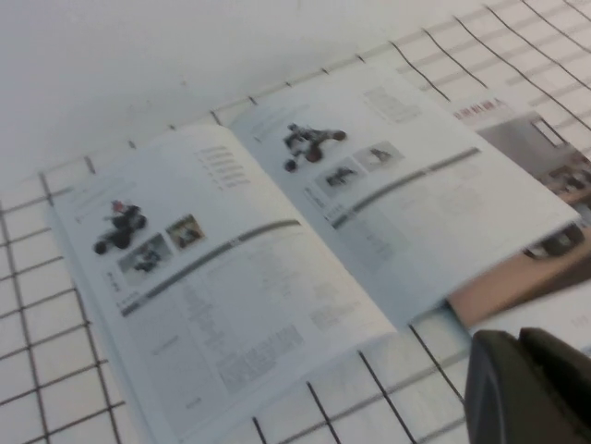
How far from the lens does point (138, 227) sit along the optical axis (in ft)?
1.722

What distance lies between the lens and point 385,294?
0.476 m

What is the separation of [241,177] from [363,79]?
0.733ft

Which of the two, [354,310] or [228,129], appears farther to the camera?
[228,129]

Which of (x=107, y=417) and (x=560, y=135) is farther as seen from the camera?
(x=560, y=135)

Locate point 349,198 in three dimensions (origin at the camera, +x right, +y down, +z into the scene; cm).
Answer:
(5.5, -3.0, 53.4)

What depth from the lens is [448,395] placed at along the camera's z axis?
434mm

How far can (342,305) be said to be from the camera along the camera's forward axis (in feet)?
1.488

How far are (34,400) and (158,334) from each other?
0.353ft

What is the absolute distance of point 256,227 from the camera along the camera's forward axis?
1.648 ft

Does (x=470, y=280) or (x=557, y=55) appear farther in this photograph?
(x=557, y=55)

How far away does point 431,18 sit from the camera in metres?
0.697

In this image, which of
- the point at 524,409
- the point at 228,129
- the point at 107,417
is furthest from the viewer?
the point at 228,129

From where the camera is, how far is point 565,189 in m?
0.569

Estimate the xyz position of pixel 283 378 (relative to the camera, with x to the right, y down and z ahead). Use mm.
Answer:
(-6, 112, 421)

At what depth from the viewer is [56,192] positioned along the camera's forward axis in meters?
0.582

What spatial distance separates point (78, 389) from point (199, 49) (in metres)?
0.348

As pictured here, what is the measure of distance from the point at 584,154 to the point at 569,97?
0.311ft

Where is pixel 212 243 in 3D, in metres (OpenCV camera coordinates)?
(-0.071, 0.013, 0.496)

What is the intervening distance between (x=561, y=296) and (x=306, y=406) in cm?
24.1

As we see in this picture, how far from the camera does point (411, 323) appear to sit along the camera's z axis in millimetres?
473

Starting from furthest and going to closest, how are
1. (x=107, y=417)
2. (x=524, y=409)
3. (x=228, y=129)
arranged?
(x=228, y=129) > (x=107, y=417) > (x=524, y=409)

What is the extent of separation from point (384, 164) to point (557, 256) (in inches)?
7.08
